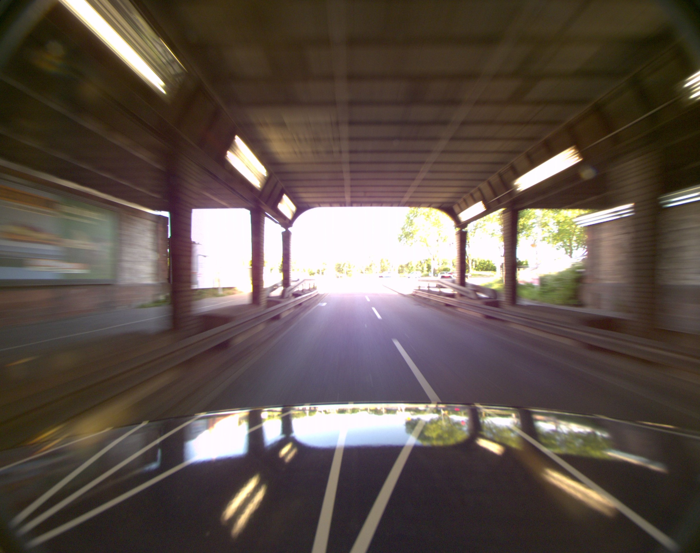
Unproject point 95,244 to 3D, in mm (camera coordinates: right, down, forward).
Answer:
(-8844, -1198, 8487)

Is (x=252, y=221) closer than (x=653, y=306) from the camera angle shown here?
No

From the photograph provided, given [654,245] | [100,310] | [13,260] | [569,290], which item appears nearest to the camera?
[654,245]

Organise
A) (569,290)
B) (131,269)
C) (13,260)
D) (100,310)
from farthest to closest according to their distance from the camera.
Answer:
(569,290) > (131,269) > (100,310) > (13,260)

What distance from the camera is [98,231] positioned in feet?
28.2

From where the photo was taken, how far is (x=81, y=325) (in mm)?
7432

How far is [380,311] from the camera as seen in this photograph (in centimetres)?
1200

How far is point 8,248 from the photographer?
6.37 meters

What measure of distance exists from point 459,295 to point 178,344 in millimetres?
9571

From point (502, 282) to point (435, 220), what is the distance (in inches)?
2555

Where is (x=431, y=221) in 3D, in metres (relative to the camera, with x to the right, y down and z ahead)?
(22.38, -16.15, 68.18)

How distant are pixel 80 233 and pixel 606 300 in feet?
65.5

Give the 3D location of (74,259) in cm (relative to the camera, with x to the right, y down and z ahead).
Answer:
(-885, -64, 786)

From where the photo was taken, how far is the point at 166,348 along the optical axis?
3266 millimetres

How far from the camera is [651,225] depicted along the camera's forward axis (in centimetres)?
384

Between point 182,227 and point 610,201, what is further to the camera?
point 610,201

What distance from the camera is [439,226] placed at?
74.3 metres

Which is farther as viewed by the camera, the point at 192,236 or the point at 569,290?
the point at 569,290

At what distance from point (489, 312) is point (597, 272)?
717cm

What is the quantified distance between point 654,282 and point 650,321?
624mm

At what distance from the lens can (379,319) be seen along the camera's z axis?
9.62 metres

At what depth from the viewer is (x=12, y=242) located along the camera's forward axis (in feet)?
21.2

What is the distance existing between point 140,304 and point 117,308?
1035 mm
